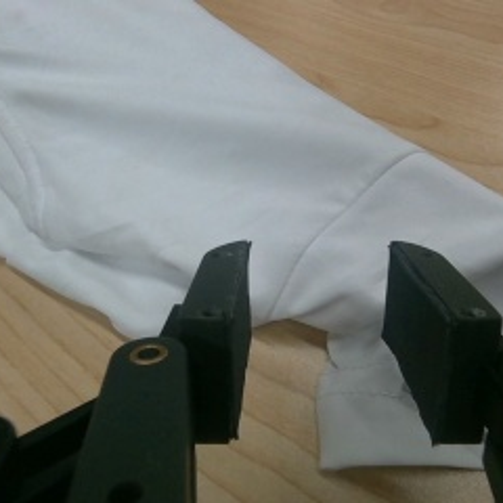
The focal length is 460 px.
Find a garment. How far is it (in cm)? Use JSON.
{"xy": [86, 141], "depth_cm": 13.5}
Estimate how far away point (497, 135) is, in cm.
16.7
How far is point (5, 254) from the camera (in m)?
0.157
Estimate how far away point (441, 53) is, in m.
0.189
